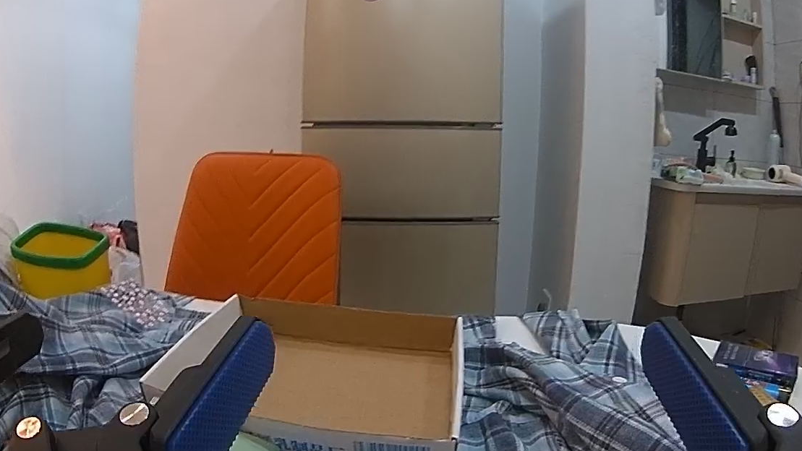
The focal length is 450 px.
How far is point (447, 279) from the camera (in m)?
1.167
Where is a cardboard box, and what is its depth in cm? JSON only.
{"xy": [368, 386], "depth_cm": 35.4}
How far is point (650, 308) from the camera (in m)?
1.649
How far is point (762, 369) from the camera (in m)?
0.334
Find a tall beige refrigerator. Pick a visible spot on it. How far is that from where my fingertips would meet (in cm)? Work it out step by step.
Where the fingertips would meet: at (461, 313), depth ≈ 12.9 cm
Tall beige refrigerator: at (404, 17), depth ≈ 106.2 cm
Forward = object depth − fingertip depth = 106.2 − 12.9 = 93.3 cm
Right of the fingertips ≈ -13.7 cm
Down from the fingertips ≈ -47.5 cm
Straight-line distance = √(forward² + right² + down²) = √(93.3² + (-13.7)² + (-47.5)²) = 105.6 cm
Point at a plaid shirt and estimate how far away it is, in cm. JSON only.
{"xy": [565, 448], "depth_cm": 27.5}
